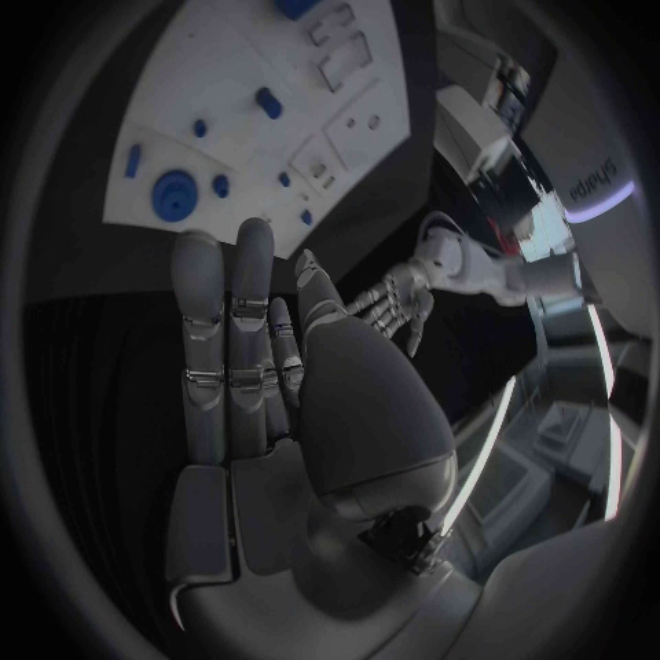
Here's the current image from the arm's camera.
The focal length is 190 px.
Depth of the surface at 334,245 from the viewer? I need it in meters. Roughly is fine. Close to 0.54 m.
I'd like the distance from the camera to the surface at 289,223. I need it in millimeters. 355 mm from the camera.
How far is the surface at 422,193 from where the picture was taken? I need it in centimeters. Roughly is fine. About 54 cm from the camera.
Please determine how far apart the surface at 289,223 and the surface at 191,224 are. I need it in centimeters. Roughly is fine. Around 19 cm.
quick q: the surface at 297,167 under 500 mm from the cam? yes
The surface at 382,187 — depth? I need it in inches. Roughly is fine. About 16 in from the camera.
